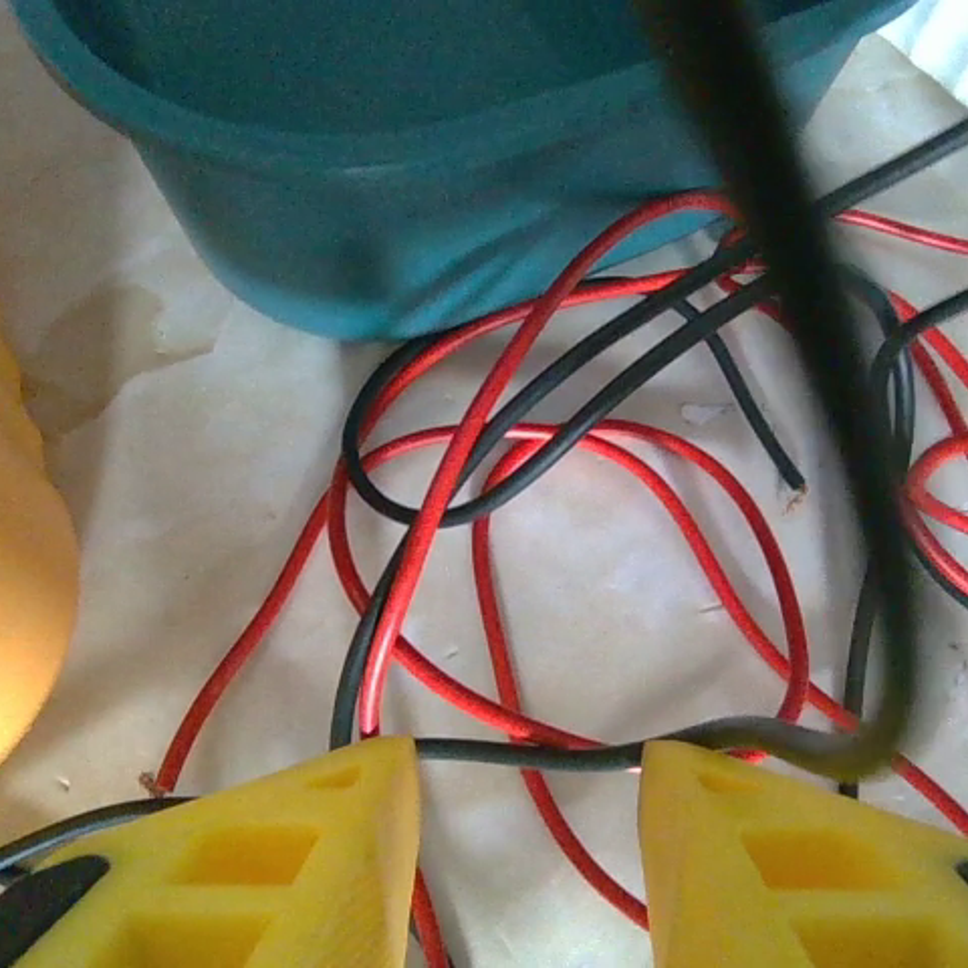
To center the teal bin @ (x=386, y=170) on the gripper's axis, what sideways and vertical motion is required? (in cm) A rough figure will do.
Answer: The alignment correction needed for the teal bin @ (x=386, y=170) in the tool frame is 2 centimetres to the left and 6 centimetres up.
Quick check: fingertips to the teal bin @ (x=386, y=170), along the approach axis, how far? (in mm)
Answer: It's 44 millimetres.
